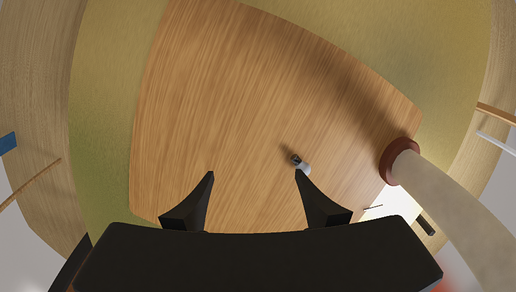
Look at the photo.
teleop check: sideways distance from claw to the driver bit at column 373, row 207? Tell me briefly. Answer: Something like 0.231m right.
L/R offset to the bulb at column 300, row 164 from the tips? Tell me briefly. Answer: About 0.064m right.
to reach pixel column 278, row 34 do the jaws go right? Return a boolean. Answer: True
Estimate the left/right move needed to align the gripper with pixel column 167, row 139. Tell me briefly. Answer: Close to 0.123m left.
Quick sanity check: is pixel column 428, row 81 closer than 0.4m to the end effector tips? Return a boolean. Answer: True
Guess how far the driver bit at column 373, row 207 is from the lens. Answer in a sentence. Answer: That's 0.312m.
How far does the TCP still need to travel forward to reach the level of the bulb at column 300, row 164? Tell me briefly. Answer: 0.121m along the approach axis.
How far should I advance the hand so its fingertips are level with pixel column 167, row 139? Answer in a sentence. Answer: Pixel column 167, row 139 is 0.138m ahead.
